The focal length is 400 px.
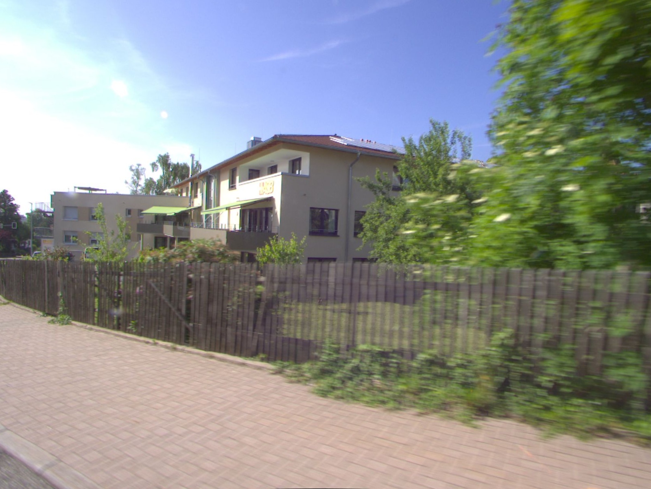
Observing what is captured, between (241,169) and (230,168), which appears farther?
(230,168)

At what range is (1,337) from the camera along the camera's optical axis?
6988 mm

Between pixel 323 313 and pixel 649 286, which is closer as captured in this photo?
pixel 649 286

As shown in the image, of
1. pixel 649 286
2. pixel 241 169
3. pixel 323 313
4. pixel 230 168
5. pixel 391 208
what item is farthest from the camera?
pixel 230 168

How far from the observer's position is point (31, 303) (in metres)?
10.1

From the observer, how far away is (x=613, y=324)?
2.98 metres

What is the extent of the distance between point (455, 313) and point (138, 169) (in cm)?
7508

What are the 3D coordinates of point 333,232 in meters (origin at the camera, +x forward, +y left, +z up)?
(25.05, -0.44, 0.72)

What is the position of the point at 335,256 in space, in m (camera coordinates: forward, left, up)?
(24.87, -0.59, -0.73)

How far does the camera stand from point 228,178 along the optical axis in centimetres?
3265

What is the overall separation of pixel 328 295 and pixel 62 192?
5594 cm

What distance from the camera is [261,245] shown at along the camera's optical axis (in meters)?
22.4

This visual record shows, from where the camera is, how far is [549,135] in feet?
15.1

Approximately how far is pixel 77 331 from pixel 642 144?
841 centimetres

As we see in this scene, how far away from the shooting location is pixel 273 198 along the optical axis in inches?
934

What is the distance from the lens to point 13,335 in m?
7.04

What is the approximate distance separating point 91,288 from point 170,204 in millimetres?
42496

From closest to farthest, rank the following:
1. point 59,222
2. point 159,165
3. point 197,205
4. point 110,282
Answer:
point 110,282 → point 197,205 → point 59,222 → point 159,165

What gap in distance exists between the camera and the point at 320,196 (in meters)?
24.1

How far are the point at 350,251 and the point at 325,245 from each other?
6.18 ft

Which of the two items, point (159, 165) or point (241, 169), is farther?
point (159, 165)

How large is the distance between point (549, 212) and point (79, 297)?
27.6 ft

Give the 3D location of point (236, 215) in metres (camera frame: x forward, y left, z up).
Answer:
(30.57, 6.87, 2.11)
